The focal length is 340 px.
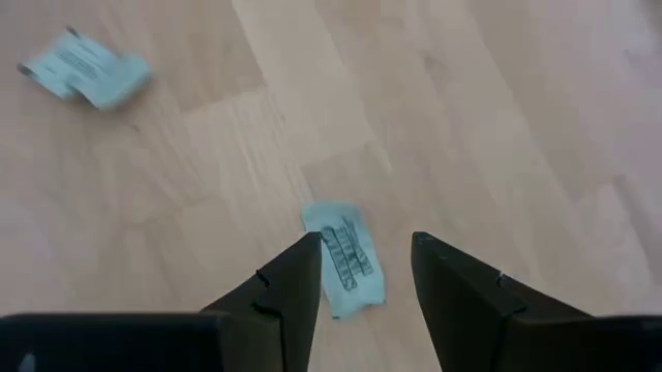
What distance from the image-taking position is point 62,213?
0.16 metres

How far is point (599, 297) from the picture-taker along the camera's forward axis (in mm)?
190

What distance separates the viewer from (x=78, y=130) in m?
0.17

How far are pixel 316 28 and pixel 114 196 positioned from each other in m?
0.14

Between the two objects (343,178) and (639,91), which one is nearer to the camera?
(343,178)

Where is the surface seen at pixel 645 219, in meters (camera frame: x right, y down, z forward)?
(0.193, 0.020, 0.205)

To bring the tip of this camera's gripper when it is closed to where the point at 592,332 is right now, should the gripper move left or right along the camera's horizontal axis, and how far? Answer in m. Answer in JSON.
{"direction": "right", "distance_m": 0.021}

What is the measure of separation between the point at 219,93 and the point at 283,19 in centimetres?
5.9

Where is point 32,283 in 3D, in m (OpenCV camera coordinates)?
(-0.136, 0.043, 0.150)

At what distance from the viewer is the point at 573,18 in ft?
0.74

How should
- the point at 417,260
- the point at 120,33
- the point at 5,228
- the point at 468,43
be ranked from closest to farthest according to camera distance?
the point at 417,260 < the point at 5,228 < the point at 120,33 < the point at 468,43

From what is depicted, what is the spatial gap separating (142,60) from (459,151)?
0.598 ft

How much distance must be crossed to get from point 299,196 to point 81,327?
0.465 feet

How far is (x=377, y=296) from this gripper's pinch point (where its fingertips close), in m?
0.07

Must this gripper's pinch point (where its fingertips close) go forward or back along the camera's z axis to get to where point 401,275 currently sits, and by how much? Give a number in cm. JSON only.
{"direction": "forward", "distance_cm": 6.7}

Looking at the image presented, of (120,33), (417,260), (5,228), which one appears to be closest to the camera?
(417,260)

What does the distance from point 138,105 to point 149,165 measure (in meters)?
0.03

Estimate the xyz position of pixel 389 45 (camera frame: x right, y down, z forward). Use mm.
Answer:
(34, -86, 201)

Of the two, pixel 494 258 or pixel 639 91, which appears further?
pixel 639 91

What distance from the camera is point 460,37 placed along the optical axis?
21.0 cm

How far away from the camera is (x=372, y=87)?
0.19m

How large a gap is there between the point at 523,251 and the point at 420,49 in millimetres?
134

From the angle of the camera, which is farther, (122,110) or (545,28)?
(545,28)

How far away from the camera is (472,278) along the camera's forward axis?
0.235ft

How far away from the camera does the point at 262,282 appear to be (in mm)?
70

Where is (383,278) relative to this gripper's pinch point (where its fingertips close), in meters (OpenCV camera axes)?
(0.016, 0.029, 0.064)

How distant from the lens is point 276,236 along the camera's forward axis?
6.69 inches
